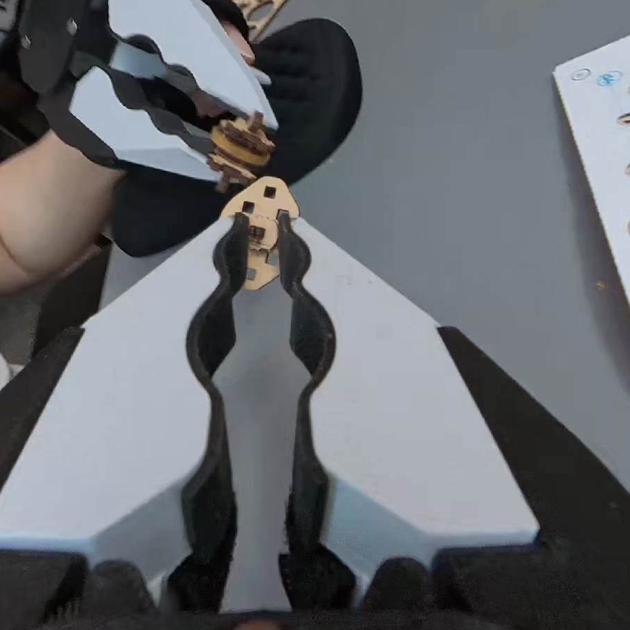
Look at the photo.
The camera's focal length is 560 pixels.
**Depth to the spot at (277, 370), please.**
0.242 meters

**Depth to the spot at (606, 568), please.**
0.067 meters

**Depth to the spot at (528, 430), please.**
0.081 meters

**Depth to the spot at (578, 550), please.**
0.068 meters

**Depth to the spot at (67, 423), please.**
0.077 meters

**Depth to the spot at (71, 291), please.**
0.582 meters

